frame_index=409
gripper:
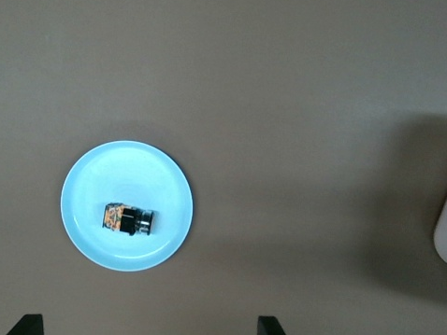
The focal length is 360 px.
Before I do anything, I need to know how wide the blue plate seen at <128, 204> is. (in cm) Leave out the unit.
18.9
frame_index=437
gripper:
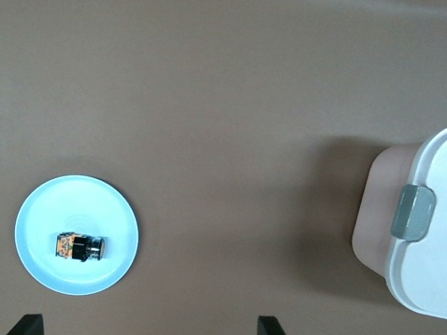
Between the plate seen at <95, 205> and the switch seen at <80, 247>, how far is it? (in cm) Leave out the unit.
6.8
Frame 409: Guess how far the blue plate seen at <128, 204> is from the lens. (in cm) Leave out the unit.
52.1
